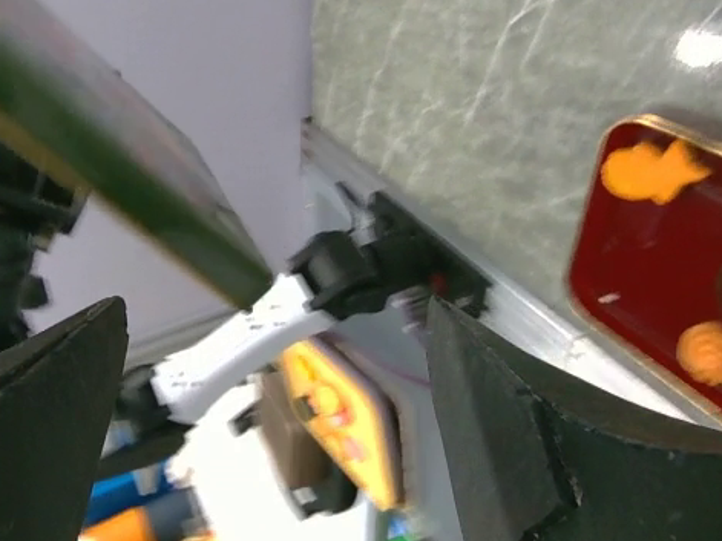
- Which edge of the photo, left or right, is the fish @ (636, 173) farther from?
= left
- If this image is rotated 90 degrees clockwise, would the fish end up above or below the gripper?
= below
